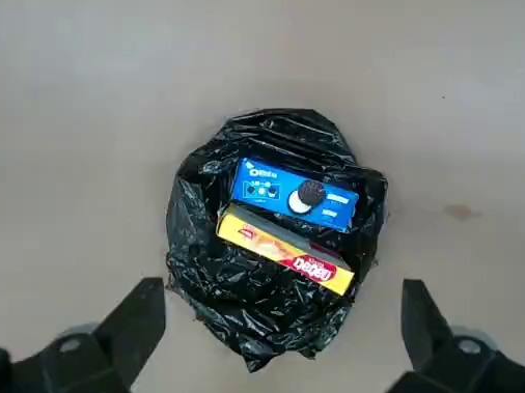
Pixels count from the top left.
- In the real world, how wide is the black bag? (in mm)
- 328 millimetres.
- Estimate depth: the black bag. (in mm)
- 635 millimetres.
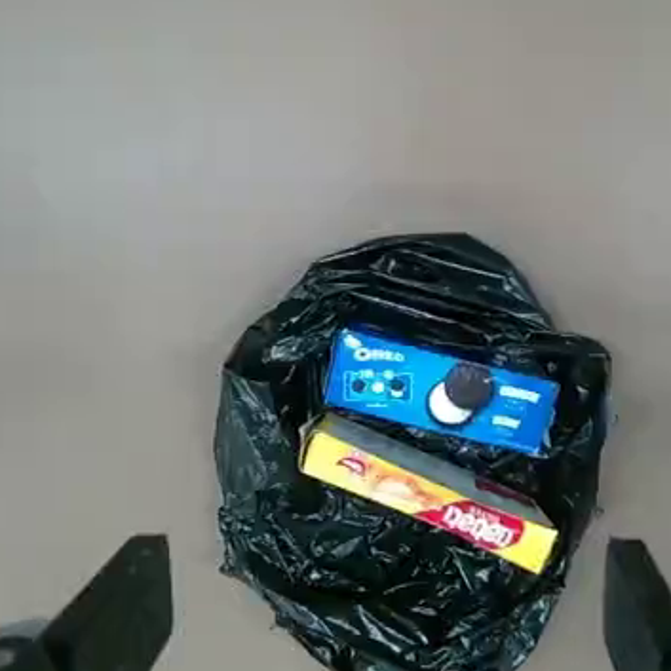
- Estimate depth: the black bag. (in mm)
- 636 millimetres.
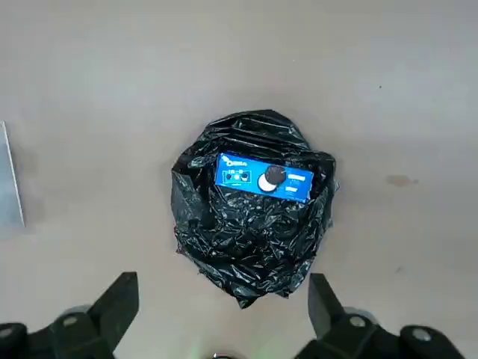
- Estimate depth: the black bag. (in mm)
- 628 millimetres.
